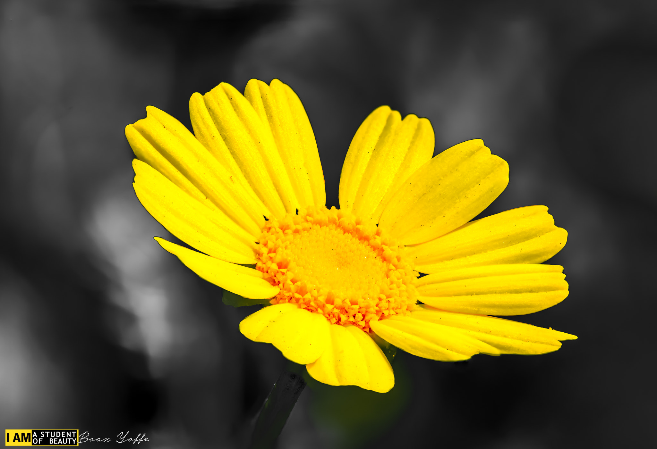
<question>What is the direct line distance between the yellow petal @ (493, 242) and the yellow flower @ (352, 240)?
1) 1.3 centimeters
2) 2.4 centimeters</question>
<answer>1</answer>
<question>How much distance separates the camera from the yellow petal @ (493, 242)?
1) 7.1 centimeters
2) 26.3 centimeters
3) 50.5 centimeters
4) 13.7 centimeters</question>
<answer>1</answer>
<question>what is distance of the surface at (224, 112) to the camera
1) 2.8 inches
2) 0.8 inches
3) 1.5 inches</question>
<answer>1</answer>
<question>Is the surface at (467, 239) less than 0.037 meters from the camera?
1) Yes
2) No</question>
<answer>2</answer>
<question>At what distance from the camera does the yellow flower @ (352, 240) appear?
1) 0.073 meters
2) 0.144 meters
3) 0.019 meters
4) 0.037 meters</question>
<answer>1</answer>
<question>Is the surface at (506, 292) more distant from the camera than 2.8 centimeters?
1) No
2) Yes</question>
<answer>2</answer>
